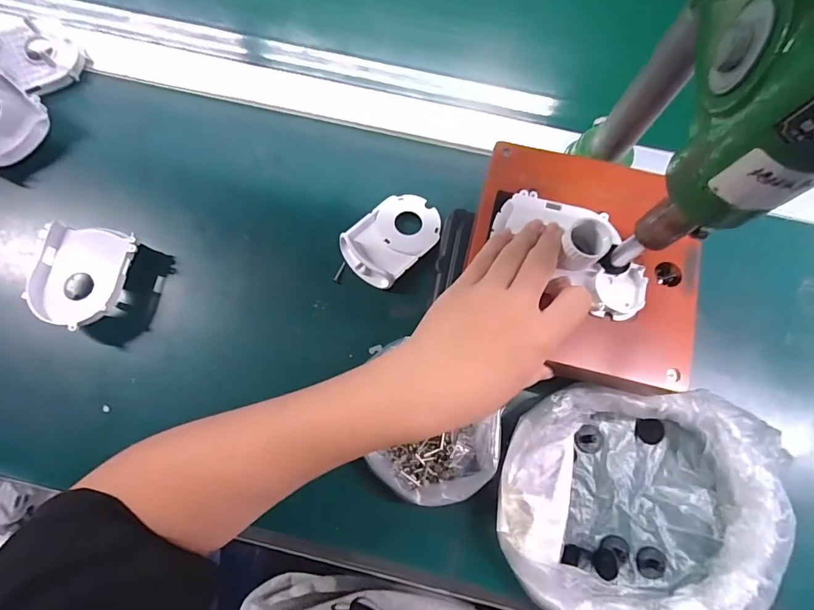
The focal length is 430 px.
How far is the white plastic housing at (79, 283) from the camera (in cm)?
34.6
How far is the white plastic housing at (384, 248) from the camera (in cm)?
35.9
